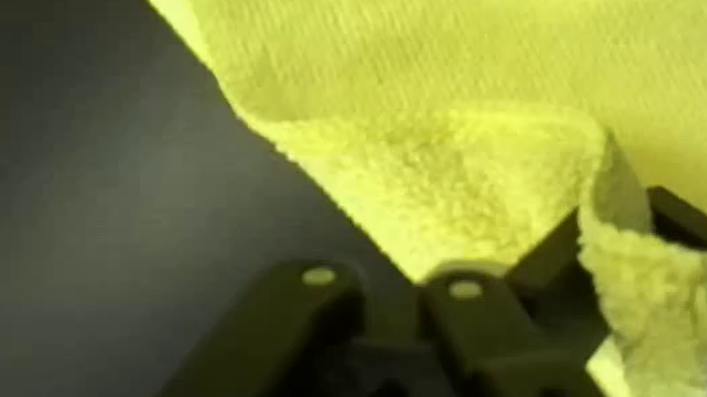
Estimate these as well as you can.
Between the point at [520, 296] and the point at [694, 116], the nearer to the camera turns out to be the point at [520, 296].
Between the point at [210, 190] and the point at [331, 22], the nearer to the camera turns out to be the point at [331, 22].
Between the point at [691, 242] and the point at [27, 4], the nearer to the camera turns out to be the point at [691, 242].
The point at [520, 296] lies at a distance from the point at [210, 190] of about 17 cm.
The z-distance from the camera to the point at [620, 259] is 14 cm.
